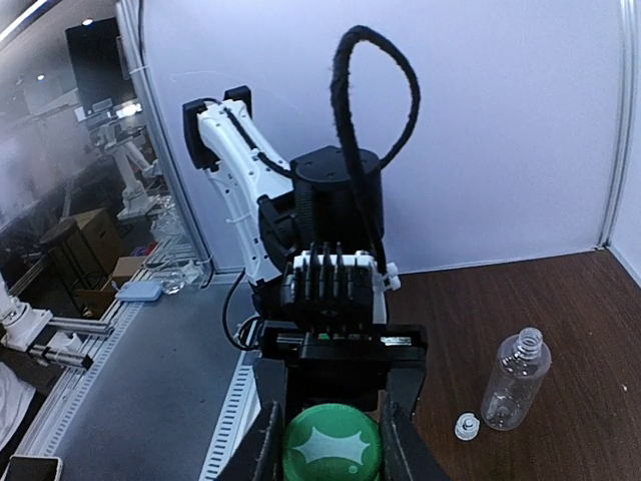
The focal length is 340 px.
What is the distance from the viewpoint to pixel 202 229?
0.769m

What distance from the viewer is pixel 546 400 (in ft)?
1.279

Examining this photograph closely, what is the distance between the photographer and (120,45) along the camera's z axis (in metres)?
0.603

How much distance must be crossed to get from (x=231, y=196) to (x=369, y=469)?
443mm

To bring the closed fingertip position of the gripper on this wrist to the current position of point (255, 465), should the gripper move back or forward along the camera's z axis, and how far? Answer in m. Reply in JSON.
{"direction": "back", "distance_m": 0.031}

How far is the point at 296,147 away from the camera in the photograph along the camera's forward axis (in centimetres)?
63.8

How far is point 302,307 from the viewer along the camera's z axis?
0.133 metres

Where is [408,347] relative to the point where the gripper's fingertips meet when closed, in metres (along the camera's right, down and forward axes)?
(0.045, 0.006, 0.089)

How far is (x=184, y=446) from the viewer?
0.433m

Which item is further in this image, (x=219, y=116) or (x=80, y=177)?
(x=80, y=177)

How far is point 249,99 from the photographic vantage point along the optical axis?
0.419 meters

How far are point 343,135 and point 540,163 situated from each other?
0.664m

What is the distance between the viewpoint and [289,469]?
7.7cm

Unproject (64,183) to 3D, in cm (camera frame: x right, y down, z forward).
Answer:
(-266.0, -55.8, 273.2)

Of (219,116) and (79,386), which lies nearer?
(219,116)

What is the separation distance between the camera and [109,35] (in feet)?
1.891

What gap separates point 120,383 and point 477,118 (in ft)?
2.853

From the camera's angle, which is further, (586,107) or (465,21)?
(586,107)

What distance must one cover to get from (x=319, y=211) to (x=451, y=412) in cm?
38.5

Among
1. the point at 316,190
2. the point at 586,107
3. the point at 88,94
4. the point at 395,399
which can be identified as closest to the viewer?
the point at 395,399

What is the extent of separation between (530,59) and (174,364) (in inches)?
35.36

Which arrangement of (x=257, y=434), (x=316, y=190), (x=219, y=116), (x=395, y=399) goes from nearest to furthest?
(x=257, y=434) < (x=395, y=399) < (x=316, y=190) < (x=219, y=116)

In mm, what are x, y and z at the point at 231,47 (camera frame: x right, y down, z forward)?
(-172, -351, 543)

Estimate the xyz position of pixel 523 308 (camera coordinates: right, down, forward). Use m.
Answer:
(0.369, 0.130, 0.552)

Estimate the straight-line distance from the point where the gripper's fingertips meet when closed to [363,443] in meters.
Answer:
0.014

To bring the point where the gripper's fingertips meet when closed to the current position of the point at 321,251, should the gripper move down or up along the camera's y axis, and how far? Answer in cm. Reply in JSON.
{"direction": "up", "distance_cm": 4.9}
